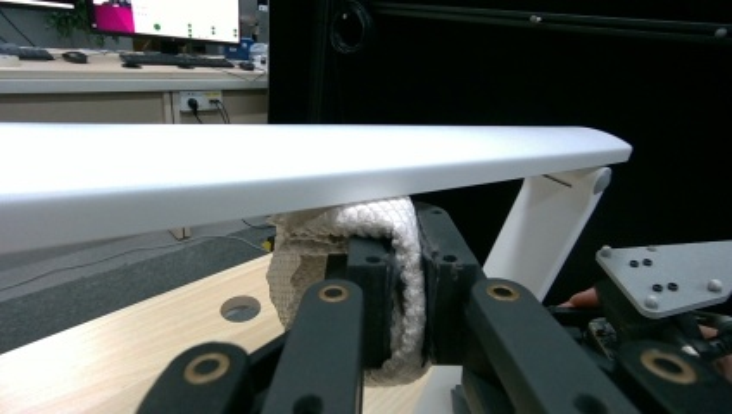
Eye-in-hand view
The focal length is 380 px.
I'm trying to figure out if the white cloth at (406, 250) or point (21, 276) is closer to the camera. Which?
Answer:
That's the white cloth at (406, 250).
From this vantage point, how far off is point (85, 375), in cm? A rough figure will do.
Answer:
About 37 cm.
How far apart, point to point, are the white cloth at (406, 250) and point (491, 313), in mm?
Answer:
About 27 mm, straight-line.
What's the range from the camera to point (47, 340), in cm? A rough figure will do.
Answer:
I'd say 40 cm.
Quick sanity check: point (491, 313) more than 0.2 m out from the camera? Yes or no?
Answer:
No.
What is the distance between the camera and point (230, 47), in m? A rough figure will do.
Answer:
1.92 m or so.
